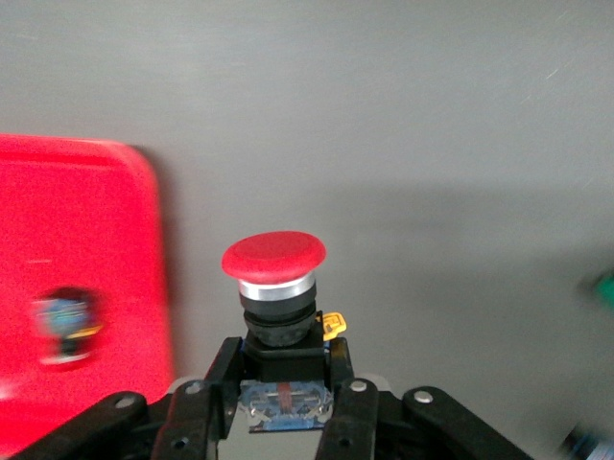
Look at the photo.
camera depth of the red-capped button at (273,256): 5.1 in
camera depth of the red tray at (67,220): 13.1 in
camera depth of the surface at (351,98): 11.7 in
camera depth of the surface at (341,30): 11.1 in
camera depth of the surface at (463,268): 13.4 in
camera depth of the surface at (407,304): 13.9 in
